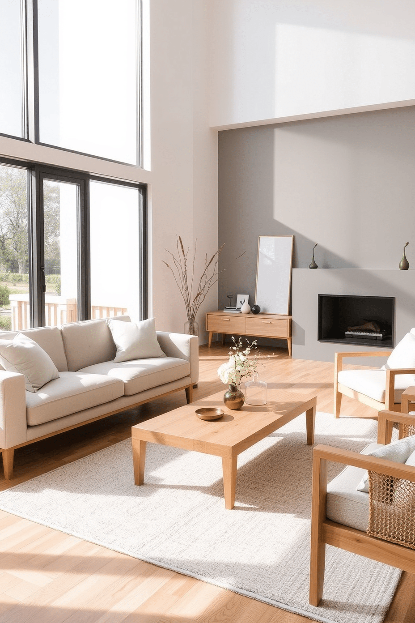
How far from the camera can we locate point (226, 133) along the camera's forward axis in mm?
8160

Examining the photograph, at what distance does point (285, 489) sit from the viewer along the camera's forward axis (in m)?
3.07

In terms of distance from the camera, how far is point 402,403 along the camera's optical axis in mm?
3047

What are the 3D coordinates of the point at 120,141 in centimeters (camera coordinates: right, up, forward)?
(-109, 214, 659)

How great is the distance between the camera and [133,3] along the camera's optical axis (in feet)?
21.9

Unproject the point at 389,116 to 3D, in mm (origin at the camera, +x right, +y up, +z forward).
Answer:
(2375, 2544, 6830)

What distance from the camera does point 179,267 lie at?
755 centimetres

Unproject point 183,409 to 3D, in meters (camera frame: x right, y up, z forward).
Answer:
(-0.16, -0.65, 3.50)

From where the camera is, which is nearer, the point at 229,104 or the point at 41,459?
the point at 41,459

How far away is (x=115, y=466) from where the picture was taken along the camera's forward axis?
11.3 feet

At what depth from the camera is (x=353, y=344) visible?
265 inches

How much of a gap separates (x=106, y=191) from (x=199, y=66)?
2.73 meters

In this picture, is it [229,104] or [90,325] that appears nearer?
[90,325]

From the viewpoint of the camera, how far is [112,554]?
2.41 meters

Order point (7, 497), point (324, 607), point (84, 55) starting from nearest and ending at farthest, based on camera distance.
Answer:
point (324, 607), point (7, 497), point (84, 55)

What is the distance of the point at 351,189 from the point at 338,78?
1.46m

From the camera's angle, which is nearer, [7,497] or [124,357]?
[7,497]

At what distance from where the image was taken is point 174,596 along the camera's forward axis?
2.11m

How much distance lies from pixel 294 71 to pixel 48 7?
336 centimetres

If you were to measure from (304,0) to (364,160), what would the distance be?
230 centimetres

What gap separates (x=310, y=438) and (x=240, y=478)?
81 centimetres

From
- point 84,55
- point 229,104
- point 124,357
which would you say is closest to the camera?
point 124,357

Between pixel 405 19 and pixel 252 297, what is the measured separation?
412 cm
